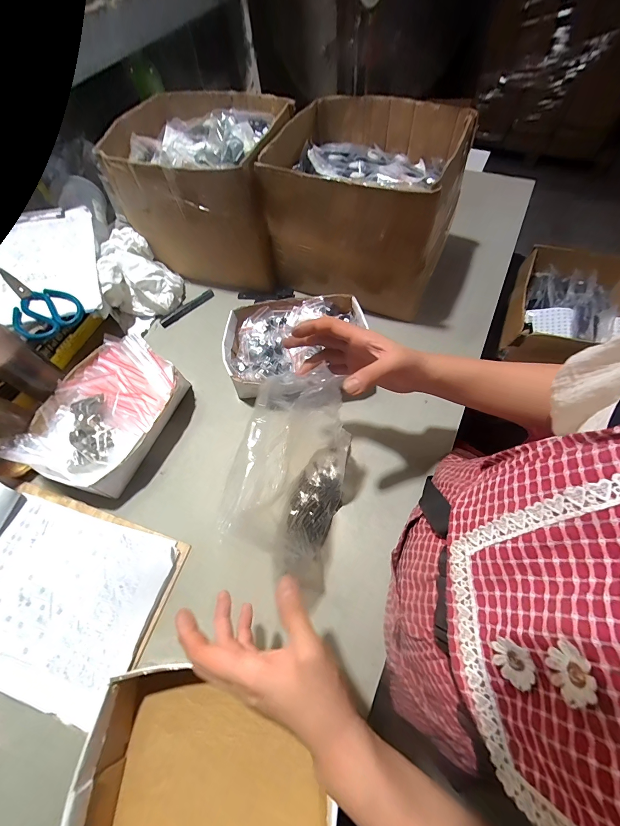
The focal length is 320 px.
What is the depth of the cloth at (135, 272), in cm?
68.0
